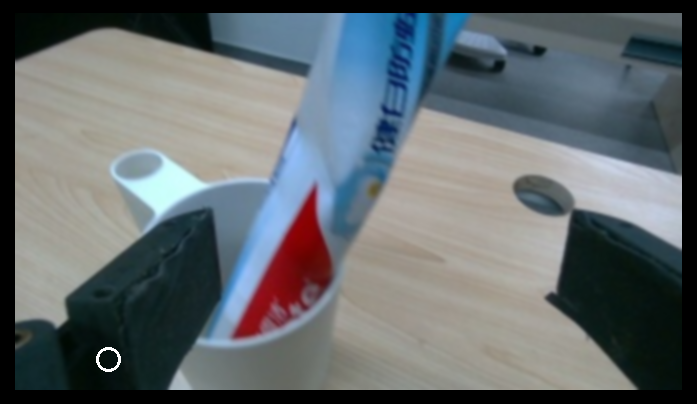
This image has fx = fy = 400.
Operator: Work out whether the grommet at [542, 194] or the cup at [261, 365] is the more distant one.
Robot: Measured from the camera, the farther of the grommet at [542, 194] and the cup at [261, 365] is the grommet.
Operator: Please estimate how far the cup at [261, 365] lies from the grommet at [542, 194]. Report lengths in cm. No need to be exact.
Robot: The cup at [261, 365] and the grommet at [542, 194] sit about 30 cm from each other.
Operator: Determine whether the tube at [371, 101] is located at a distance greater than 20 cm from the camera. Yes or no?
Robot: No.
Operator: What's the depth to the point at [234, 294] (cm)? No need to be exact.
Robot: The point at [234, 294] lies at roughly 15 cm from the camera.
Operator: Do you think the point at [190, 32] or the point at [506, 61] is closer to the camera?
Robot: Between the point at [190, 32] and the point at [506, 61], the one that comes first in depth is the point at [190, 32].
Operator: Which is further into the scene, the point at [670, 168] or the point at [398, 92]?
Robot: When the point at [670, 168] and the point at [398, 92] are compared by camera distance, the farther is the point at [670, 168].
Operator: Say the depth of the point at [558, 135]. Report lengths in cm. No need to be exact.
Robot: The point at [558, 135] lies at roughly 137 cm from the camera.
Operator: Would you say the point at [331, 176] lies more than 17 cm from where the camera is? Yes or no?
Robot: No.
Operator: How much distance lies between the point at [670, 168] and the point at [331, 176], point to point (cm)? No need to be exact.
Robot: The point at [331, 176] lies at a distance from the point at [670, 168] of about 159 cm.
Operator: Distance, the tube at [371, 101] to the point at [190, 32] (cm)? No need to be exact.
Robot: distance from the tube at [371, 101] to the point at [190, 32] is roughly 161 cm
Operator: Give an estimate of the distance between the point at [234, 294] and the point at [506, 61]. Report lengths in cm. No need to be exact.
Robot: The direct distance between the point at [234, 294] and the point at [506, 61] works out to 193 cm.
